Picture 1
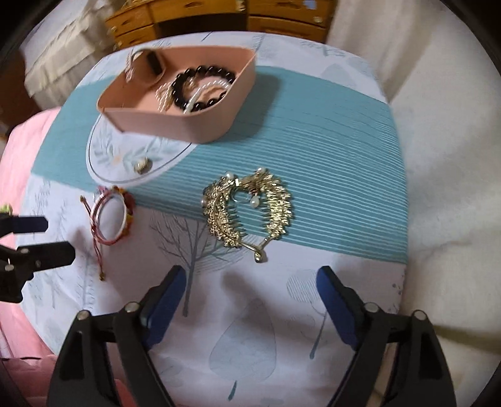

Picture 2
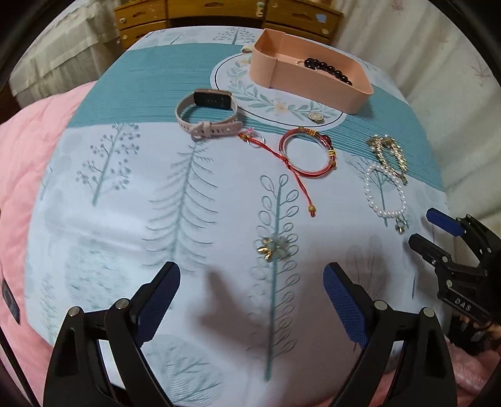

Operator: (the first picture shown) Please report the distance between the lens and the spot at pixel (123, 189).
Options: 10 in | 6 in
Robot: 6 in
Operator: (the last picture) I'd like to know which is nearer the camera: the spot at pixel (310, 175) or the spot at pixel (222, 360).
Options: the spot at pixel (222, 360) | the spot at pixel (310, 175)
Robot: the spot at pixel (222, 360)
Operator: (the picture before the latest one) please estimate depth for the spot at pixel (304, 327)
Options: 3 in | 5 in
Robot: 5 in
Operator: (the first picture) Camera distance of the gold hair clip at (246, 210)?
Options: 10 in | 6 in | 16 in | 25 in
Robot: 6 in
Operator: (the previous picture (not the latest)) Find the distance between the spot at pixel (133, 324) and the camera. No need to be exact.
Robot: 2 in
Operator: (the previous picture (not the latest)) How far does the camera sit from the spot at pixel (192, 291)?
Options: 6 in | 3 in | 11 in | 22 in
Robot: 6 in
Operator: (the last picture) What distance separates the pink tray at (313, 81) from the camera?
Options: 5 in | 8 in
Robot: 8 in
